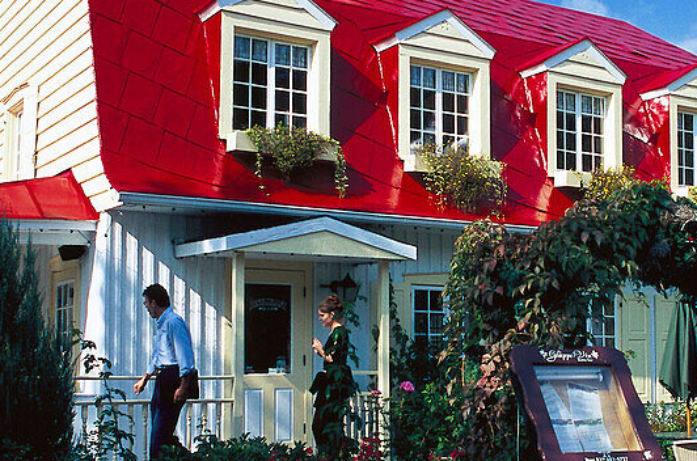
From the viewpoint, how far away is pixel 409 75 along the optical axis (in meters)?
12.9

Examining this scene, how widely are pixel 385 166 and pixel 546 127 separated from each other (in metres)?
2.83

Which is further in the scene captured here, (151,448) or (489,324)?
(151,448)

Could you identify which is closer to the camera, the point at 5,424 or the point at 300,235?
the point at 5,424

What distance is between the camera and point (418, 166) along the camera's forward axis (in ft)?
40.9

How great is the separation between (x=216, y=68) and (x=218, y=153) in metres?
1.11

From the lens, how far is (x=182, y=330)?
323 inches

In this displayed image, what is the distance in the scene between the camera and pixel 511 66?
46.4 ft

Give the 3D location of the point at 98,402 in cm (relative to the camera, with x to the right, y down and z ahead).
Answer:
(-178, 125, 727)

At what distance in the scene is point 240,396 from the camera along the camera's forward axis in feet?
35.0

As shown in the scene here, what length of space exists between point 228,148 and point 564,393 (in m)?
6.38

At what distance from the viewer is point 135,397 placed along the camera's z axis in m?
9.91

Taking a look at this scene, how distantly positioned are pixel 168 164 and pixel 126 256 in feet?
3.57

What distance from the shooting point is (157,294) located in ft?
26.9

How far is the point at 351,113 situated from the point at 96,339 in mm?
4226

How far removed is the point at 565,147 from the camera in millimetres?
14072

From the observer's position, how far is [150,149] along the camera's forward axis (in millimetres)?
10923

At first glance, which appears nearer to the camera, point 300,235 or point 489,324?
point 489,324

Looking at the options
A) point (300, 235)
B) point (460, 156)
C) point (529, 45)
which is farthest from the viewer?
point (529, 45)

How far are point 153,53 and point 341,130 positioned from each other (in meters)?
2.32

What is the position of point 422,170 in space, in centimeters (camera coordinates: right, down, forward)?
(95, -75, 1248)

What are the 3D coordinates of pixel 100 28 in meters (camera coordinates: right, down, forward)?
(-2.69, -2.21, 11.39)

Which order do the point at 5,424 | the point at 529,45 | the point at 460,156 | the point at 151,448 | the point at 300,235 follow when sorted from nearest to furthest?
the point at 5,424
the point at 151,448
the point at 300,235
the point at 460,156
the point at 529,45
